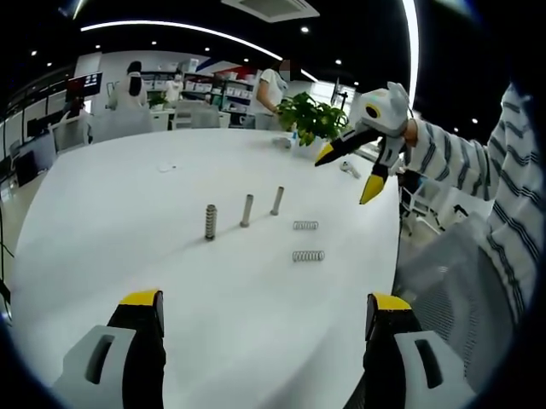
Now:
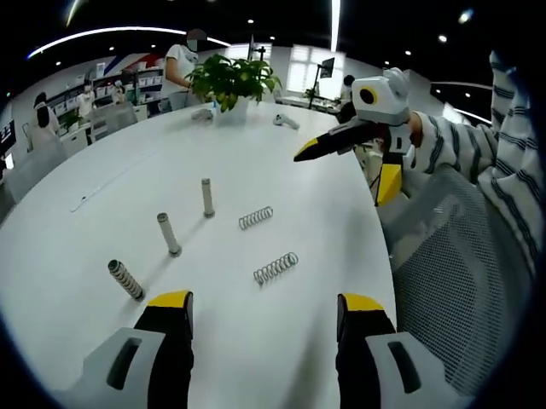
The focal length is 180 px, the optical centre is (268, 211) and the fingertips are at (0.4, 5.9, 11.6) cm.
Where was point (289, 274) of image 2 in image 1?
[316, 263]
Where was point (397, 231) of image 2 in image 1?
[408, 273]
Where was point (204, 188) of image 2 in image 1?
[278, 193]
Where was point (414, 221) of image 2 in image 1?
[422, 267]
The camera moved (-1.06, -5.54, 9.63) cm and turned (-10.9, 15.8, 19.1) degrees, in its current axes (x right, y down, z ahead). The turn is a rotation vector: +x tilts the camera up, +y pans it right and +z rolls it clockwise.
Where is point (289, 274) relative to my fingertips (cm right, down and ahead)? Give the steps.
In image 1: (316, 263)
Lens distortion: small
Without the rotation = (316, 263) rotated by (10.9, -15.8, -19.1) degrees = (273, 217)
Parallax in y = 217 - 274 = -57 px
Pixels from centre = 217 - 211 = 6 px
Depth = (focal length × move down - pixels from centre × move ahead) / parallax = (180 × (-5.54) - 6 × 9.63) / (-57) = (-997.2 - 57.78) / (-57) = -1054.98 / (-57) = 18.5 cm
Right of the camera ≈ 2.4 cm
Down from the camera ≈ 6.8 cm
Offset = (right, down, depth) - fingertips = (2.4, 6.8, 18.5) - (0.4, 5.9, 11.6) = (2.0, 0.9, 6.9) cm
Between the fingers? no
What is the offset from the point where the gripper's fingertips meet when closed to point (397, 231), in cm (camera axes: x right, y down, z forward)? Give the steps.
In image 1: (408, 273)
Lens distortion: too large to triangulate
Estimated depth ≈ 25.0 cm
Right of the camera ≈ 22.4 cm
Down from the camera ≈ 3.4 cm
Offset = (right, down, depth) - fingertips = (22.4, 3.4, 25.0) - (0.4, 5.9, 11.6) = (22.0, -2.5, 13.4) cm
Between the fingers? no
